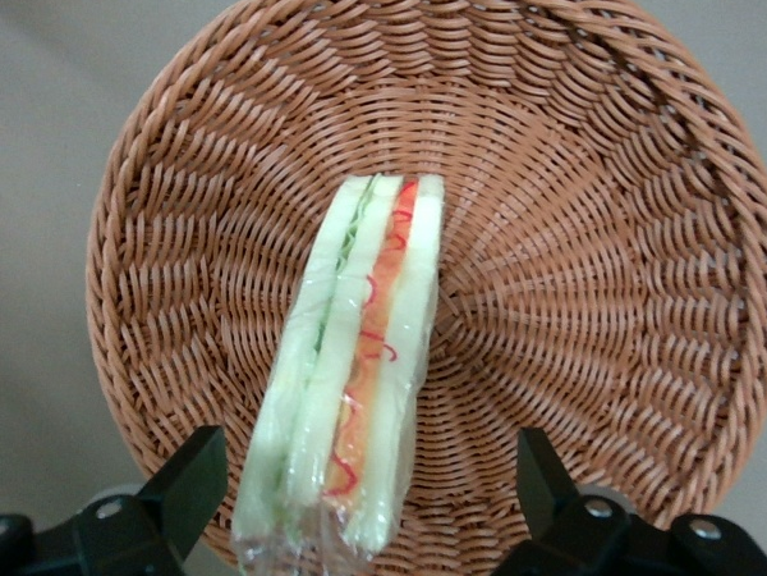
1. Splitting the photo down the middle, which half would be safe to throw away if the part of the reddish-brown wicker basket at <600, 192> is needed, left or right?
Left
2. Scanning the photo from its right edge to its left, does the centre come after or before the reddish-brown wicker basket at <600, 192>?
After
